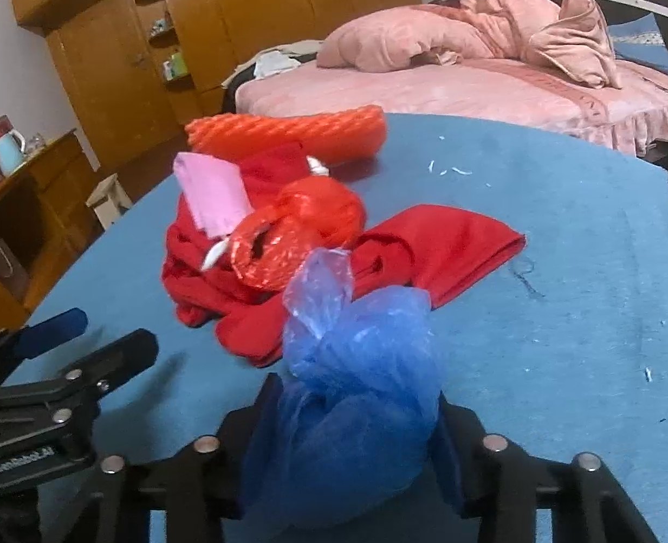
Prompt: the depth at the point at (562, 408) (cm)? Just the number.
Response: 11

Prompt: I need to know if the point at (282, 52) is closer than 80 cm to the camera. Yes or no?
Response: no

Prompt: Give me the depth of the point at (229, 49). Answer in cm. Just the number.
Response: 235

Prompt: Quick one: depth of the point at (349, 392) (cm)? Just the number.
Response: 10

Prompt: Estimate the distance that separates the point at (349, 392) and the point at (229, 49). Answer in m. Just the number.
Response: 3.15

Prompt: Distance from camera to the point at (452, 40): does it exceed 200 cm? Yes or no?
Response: no

